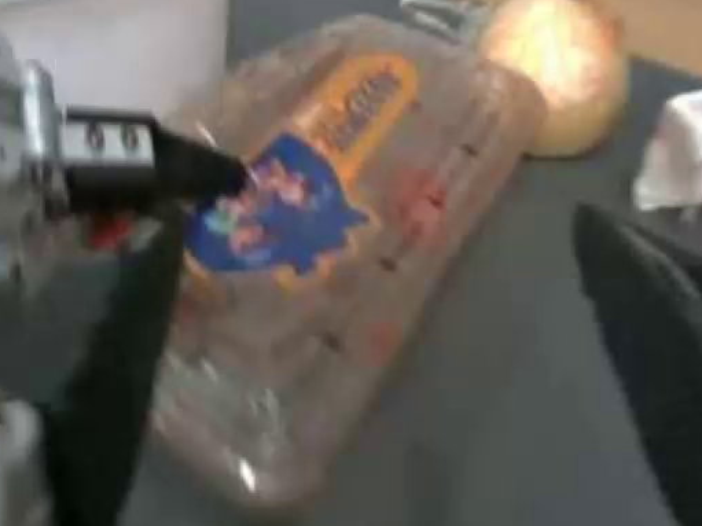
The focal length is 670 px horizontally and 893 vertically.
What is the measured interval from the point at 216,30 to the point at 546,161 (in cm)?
17.1

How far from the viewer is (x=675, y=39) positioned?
445mm

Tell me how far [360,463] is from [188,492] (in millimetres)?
56

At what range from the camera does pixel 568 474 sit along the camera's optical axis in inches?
8.63

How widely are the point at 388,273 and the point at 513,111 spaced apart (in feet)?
0.33

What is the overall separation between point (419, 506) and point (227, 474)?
0.202 feet

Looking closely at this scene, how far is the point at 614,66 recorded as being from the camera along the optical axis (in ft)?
1.09

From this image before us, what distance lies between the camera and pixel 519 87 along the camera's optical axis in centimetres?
30.2

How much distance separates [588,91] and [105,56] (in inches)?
8.81

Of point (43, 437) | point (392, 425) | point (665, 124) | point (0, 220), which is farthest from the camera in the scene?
point (665, 124)

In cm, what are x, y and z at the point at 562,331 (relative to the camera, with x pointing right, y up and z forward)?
(8.2, -2.0, 26.2)

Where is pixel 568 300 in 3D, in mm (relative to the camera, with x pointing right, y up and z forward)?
(88, -11, 273)

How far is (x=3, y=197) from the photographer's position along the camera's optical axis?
174 millimetres

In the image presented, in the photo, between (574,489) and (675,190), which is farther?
(675,190)

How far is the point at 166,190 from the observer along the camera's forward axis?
0.20 meters

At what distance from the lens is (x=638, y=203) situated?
31.6 centimetres

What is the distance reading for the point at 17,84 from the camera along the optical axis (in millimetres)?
177

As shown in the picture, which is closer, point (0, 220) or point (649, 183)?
point (0, 220)

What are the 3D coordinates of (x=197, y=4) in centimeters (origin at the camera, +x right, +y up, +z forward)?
(-6.8, 8.5, 28.9)

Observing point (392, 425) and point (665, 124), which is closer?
point (392, 425)

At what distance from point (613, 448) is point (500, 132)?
0.11 meters

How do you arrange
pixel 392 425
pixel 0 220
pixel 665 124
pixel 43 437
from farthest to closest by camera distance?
pixel 665 124 > pixel 392 425 > pixel 0 220 > pixel 43 437

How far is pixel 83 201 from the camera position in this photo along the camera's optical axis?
0.617 ft
